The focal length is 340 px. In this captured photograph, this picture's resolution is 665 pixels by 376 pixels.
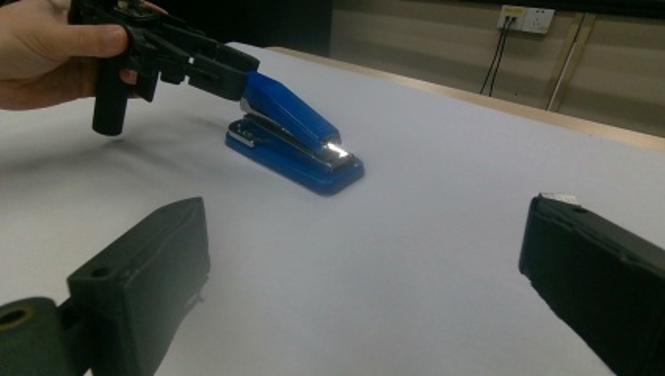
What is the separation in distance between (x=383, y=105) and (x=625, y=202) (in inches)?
9.54

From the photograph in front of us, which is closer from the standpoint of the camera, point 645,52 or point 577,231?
point 577,231

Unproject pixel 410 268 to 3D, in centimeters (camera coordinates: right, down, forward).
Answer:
(4.5, 4.7, 19.6)

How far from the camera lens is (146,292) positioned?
0.06 m

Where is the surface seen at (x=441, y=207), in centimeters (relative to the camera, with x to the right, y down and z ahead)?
(7.8, 1.4, 24.4)

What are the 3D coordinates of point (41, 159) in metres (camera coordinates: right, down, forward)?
(-0.249, -0.025, 0.291)

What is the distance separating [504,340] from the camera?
16.0cm

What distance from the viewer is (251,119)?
300 mm

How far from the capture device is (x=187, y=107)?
38.9 centimetres

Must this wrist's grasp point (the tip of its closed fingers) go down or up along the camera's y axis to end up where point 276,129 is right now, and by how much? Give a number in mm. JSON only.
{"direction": "up", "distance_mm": 56}

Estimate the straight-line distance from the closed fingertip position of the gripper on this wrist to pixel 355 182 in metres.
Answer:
0.16

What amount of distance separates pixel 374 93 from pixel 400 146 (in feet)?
0.47

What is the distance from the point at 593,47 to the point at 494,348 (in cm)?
143.6

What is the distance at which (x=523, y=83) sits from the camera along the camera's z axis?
4.402 ft

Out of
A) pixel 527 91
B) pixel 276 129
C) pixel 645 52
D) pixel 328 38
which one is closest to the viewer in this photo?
pixel 276 129

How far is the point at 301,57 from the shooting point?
2.092 ft

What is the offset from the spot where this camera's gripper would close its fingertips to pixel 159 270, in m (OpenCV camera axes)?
(-0.042, 0.009, -0.047)

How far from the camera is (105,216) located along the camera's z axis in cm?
23.0

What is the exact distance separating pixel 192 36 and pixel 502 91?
1.40 m

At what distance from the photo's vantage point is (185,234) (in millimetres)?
76

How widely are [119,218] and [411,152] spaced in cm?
23.6

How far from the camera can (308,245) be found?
21.1cm

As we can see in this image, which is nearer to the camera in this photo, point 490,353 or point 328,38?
point 490,353

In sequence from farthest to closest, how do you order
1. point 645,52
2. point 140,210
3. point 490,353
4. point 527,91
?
point 527,91, point 645,52, point 140,210, point 490,353

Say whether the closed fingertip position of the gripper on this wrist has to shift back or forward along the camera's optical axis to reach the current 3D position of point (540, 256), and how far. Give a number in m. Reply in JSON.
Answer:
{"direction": "back", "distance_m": 0.034}

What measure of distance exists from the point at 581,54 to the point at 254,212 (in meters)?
1.44

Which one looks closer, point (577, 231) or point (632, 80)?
point (577, 231)
